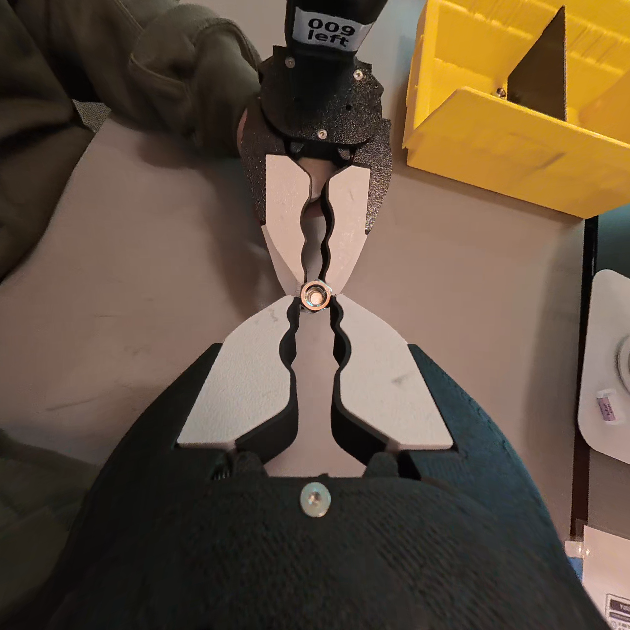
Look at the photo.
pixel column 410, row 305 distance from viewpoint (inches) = 11
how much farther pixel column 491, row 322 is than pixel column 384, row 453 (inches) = 10
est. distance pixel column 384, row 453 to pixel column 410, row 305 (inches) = 10
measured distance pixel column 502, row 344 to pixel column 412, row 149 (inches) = 10
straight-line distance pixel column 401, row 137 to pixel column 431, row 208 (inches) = 4
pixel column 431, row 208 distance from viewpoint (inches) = 13
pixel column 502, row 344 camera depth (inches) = 12
